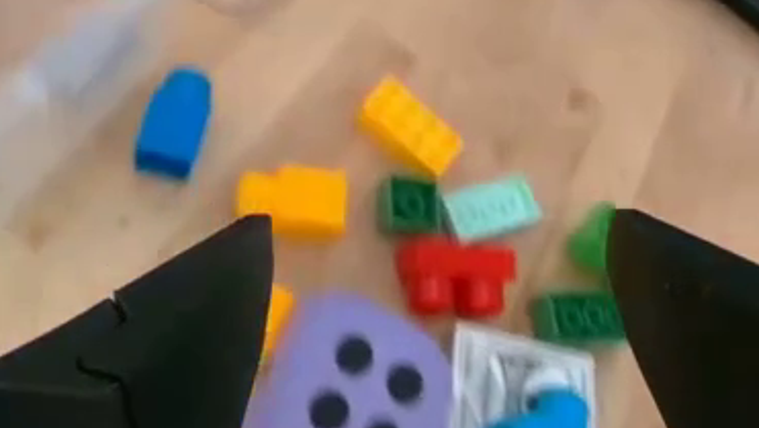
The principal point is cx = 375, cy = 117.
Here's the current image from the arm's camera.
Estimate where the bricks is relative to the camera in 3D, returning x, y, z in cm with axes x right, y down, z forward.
(2.3, 0.5, 41.7)
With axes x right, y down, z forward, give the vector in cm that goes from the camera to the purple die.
(-1.3, 11.4, 27.1)
